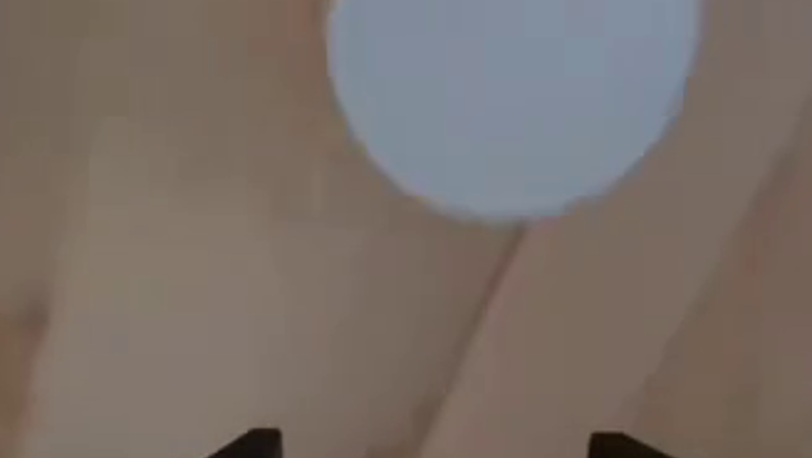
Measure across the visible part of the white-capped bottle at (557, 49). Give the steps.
True size ~ 4.5 cm
Edge pixels: (328, 49), (696, 49)
Apparent size = 696 - 328 = 368 px
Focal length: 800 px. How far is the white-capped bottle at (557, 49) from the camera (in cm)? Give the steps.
Depth = focal length * true size / apparent size = 800 * 4.5 / 368 = 9.8 cm
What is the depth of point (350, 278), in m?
0.177
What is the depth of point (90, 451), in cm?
18.7
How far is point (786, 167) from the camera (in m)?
0.180
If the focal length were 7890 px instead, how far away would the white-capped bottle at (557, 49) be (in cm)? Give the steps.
Depth = focal length * true size / apparent size = 7890 * 4.5 / 368 = 96.5 cm
